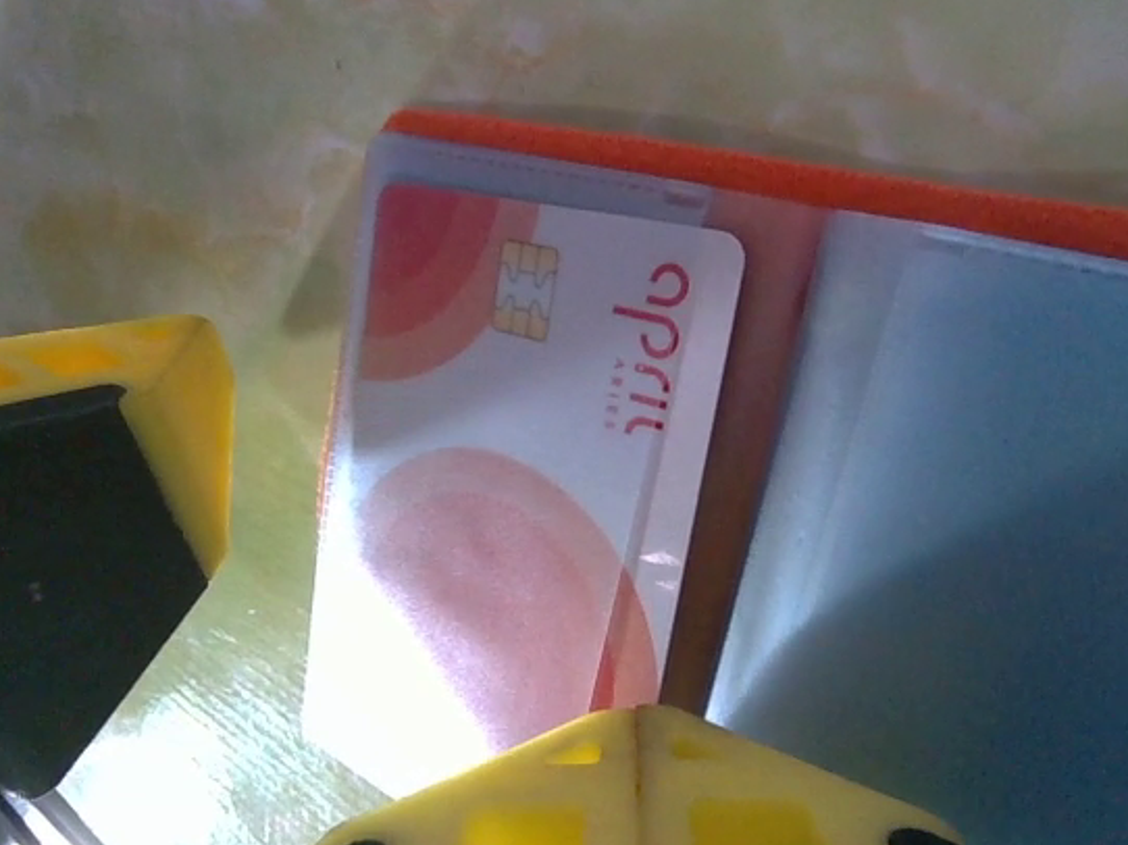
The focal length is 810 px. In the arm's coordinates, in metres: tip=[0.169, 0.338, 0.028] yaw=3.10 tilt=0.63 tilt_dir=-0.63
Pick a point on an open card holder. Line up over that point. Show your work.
Open card holder: at (1033, 223)
Where the gripper would land: (682, 712)
Offset right in the image ≈ 0.038 m
Offset up in the image ≈ 0.058 m
Image right, in the arm's axes = (cos(yaw), sin(yaw)) = (cos(3.10), sin(3.10)) = (-0.999, 0.042)
Image up, in the arm's axes = (-sin(yaw), cos(yaw)) = (-0.042, -0.999)
Move = offset right * image right + offset up * image up = 0.038 * (-0.999, 0.042) + 0.058 * (-0.042, -0.999) = (-0.040, -0.056) m
Target = tip + move = (0.169, 0.338) + (-0.040, -0.056) = (0.129, 0.282) m
Length of the move = sqrt((-0.040)^2 + (-0.056)^2) = 0.069 m
Lined up before moving (within 0.02 m)? 0.069 >= 0.02, so no
